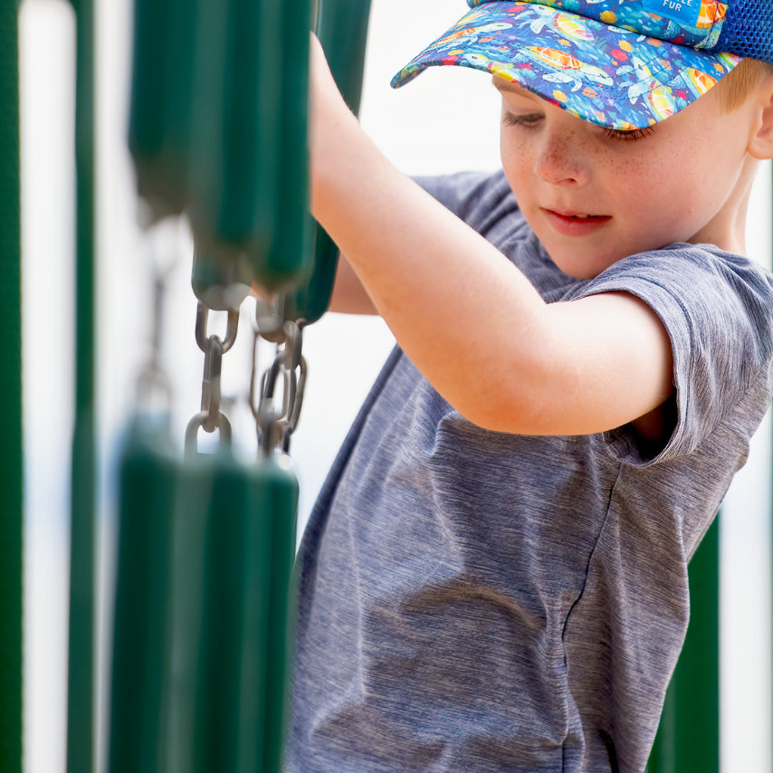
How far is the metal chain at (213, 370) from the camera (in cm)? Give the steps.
Endpoints: (201, 303), (192, 457)
Real size ~ 7.5 cm
Size in the image = sqrt((201 - 192)**2 + (457 - 303)**2) = 154 px
Focal length ~ 5560 px
Depth = focal length * real size / size in the image = 5560 * 7.5 / 154 = 270.8 cm
